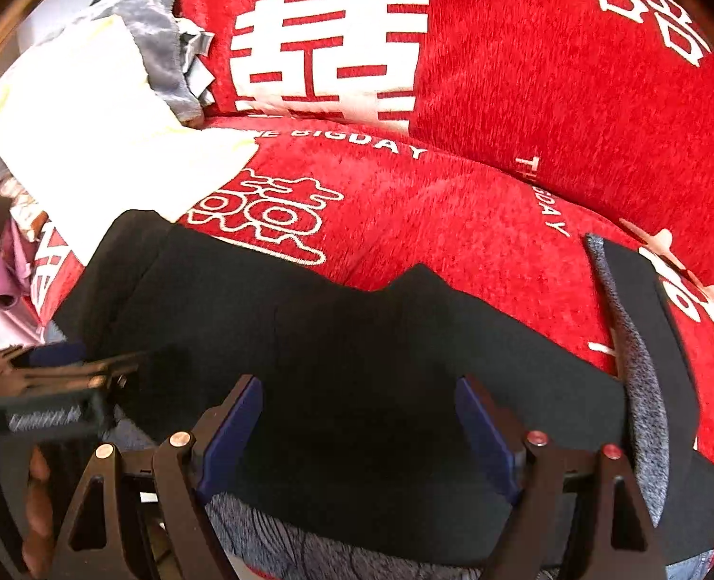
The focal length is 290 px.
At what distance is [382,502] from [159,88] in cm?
64.9

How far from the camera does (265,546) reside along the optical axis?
105 mm

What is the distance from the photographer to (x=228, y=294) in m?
0.184

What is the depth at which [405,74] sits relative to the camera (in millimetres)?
330

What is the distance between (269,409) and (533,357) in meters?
0.156

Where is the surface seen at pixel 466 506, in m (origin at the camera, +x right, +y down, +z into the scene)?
(0.056, 0.109, 0.110)

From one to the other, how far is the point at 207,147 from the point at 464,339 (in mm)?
391

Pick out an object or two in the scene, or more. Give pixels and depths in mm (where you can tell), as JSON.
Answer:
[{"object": "grey garment", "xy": [160, 44]}, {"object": "pants", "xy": [365, 358], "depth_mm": 163}, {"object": "red sofa cover", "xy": [436, 206], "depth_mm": 308}]

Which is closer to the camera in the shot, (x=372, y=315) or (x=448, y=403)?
(x=448, y=403)

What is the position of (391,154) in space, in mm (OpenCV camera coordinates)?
(46, -184, 366)

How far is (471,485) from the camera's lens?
0.117 m

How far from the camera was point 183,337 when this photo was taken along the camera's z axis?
0.165 m

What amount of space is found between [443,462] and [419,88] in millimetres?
433

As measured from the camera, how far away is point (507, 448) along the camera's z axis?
6.6cm

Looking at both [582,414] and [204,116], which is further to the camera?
[204,116]

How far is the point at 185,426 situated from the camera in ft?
0.461

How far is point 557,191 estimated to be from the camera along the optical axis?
1.101 feet

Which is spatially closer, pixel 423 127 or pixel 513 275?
pixel 513 275
